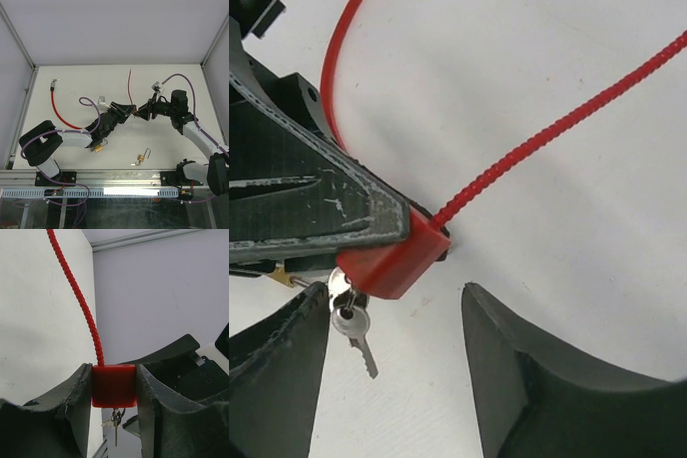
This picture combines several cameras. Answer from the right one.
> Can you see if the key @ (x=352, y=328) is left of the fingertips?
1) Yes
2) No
1
